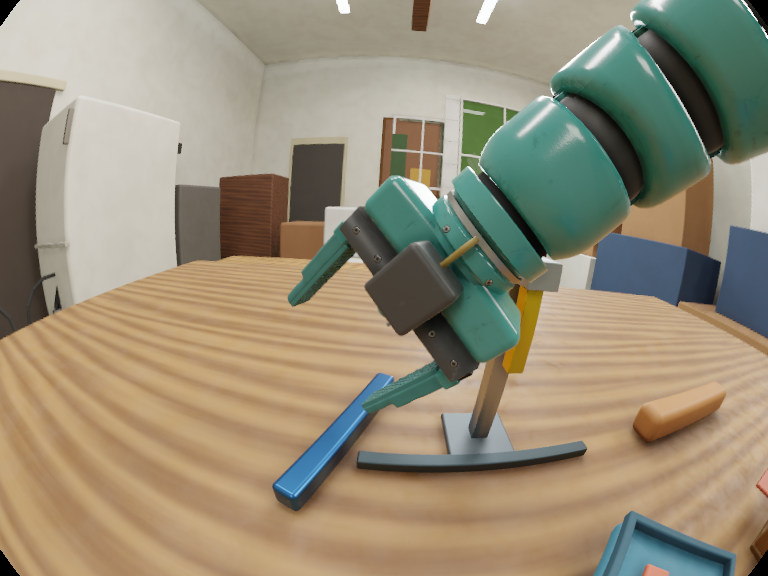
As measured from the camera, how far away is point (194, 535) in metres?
0.114

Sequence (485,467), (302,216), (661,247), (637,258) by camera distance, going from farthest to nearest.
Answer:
(302,216), (637,258), (661,247), (485,467)

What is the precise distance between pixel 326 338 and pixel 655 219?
328.1cm

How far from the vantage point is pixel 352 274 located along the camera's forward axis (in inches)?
37.40

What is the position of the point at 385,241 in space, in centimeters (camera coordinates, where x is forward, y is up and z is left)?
(14.9, 2.5, -0.1)

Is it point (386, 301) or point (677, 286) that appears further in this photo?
point (677, 286)

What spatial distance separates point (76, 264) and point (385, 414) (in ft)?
7.042

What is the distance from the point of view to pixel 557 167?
0.088 metres

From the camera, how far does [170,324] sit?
1.450 feet

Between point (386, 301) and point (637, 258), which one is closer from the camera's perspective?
point (386, 301)

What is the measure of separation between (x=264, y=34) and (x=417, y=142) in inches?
150.82

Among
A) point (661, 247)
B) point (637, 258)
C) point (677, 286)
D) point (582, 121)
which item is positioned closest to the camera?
point (582, 121)

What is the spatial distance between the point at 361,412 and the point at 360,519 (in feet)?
0.362

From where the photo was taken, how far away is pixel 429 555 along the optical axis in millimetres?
132

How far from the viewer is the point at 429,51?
13.708 feet

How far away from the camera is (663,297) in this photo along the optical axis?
63.69 inches

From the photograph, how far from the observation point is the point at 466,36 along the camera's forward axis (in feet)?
11.281

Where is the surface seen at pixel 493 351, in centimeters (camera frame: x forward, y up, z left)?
(13.3, -3.2, -5.6)

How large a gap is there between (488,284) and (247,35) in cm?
628.3

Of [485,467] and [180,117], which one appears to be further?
[180,117]

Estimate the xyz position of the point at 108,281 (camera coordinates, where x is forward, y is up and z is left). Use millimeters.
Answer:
(1328, 47, 1999)

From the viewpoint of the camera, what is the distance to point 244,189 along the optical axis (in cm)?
331.8

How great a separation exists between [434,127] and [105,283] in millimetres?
5673
